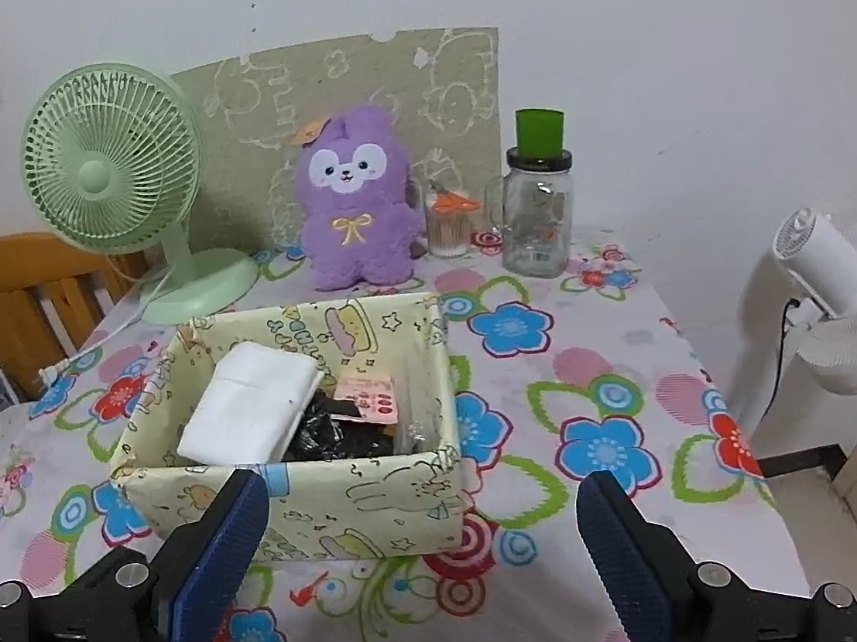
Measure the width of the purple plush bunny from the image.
0.122 m
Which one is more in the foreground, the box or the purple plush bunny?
the box
